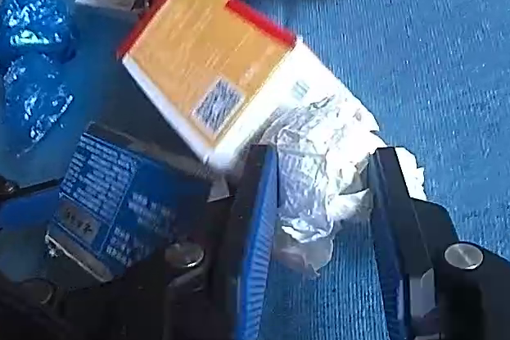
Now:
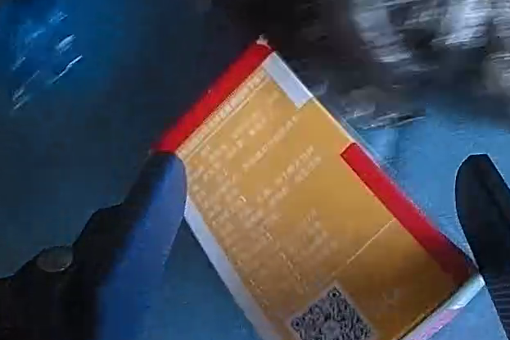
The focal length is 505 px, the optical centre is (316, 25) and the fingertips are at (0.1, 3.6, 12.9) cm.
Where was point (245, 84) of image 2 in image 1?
out of view
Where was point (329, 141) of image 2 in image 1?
[218, 1]
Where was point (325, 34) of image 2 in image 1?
out of view
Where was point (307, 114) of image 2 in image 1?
out of view
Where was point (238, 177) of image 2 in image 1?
[167, 45]
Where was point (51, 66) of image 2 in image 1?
[53, 107]
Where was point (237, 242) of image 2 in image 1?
[166, 80]
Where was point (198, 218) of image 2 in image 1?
[145, 77]
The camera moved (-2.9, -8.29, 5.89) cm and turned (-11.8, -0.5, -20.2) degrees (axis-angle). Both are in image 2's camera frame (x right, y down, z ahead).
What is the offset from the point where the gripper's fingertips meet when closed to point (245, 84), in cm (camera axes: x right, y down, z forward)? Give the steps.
In image 1: out of view, so can't triangulate
Depth by eye ≈ 12.5 cm
Right of the camera = (x - centre x) · depth / focal length = (245 - 316) · 12.5 / 505 = -1.8 cm
Down from the camera = (y - centre y) · depth / focal length = (84 - 25) · 12.5 / 505 = 1.5 cm
Offset = (right, down, depth) - fingertips = (-1.8, 1.5, 12.5) - (0.1, 3.6, 12.9) = (-1.9, -2.1, -0.4) cm
Would the fingertips close on that exact spot? no
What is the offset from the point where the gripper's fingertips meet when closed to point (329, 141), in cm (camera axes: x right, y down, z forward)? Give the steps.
In image 1: (218, 1)
Lens distortion: small
Corrected for the turn = (218, 1) rotated by (11.8, 0.5, 20.2) degrees = (252, -137)
Disparity in y = -137 - 141 = -278 px
Pixels from centre = -137 - 25 = -162 px
Depth = (focal length · move down - pixels from centre · move ahead) / disparity = (505 · (-8.29) - (-162) · 5.89) / (-278) = (-4186.45 - (-954.18)) / (-278) = -3232.27 / (-278) = 11.6 cm
Right of the camera = (x - centre x) · depth / focal length = (329 - 316) · 11.6 / 505 = 0.3 cm
Down from the camera = (y - centre y) · depth / focal length = (141 - 25) · 11.6 / 505 = 2.7 cm
Offset = (right, down, depth) - fingertips = (0.3, 2.7, 11.6) - (0.1, 3.6, 12.9) = (0.2, -0.9, -1.3) cm
Would the fingertips close on that exact spot? maybe
